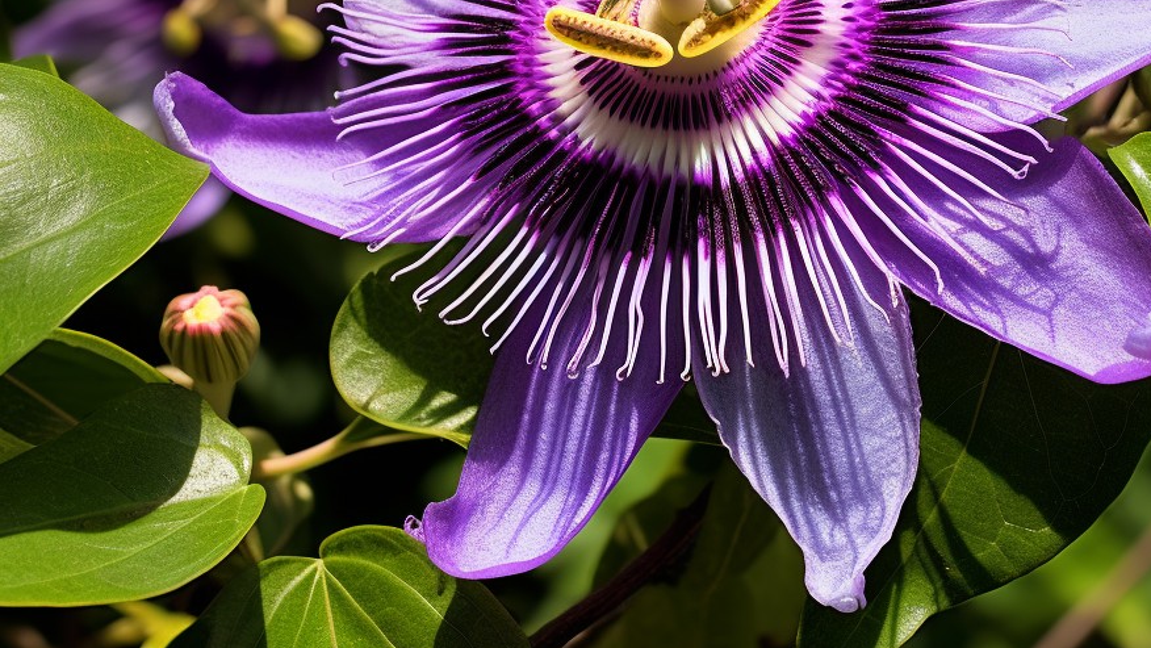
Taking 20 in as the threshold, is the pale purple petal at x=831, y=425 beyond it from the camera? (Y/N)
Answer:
N
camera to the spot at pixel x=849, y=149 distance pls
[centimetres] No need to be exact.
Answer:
19 cm
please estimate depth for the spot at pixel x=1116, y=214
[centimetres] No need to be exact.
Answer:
17 cm
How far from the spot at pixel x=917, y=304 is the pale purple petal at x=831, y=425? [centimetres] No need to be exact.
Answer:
1 cm
